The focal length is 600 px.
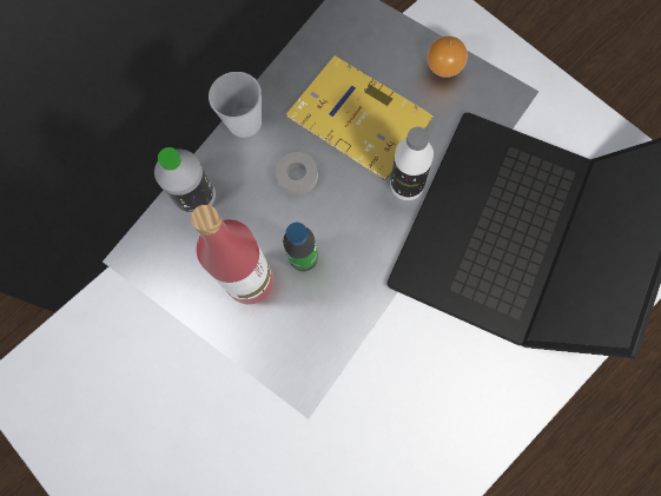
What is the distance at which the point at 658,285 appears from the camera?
0.718 m

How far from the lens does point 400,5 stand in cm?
214.5

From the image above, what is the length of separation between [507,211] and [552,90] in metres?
0.245

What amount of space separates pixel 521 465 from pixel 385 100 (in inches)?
46.94

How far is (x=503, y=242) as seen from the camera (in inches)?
36.52

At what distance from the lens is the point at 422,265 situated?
3.027 feet

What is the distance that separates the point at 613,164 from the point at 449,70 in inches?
11.73

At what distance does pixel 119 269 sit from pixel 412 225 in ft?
1.552

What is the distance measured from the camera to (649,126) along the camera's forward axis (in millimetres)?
1975

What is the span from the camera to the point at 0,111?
103.1 centimetres

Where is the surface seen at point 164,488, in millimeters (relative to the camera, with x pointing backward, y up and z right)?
(-857, -344, -238)

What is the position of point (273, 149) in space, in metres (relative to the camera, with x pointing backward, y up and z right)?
(-1.001, 0.167, -0.095)

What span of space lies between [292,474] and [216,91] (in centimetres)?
59.6

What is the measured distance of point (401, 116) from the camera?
99.9 cm

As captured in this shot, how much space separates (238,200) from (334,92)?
0.249 metres

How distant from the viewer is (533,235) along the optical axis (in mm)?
929

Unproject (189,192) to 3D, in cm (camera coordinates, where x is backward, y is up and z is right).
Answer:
(-88.8, 8.3, -21.1)

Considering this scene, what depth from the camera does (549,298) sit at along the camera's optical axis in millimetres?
879
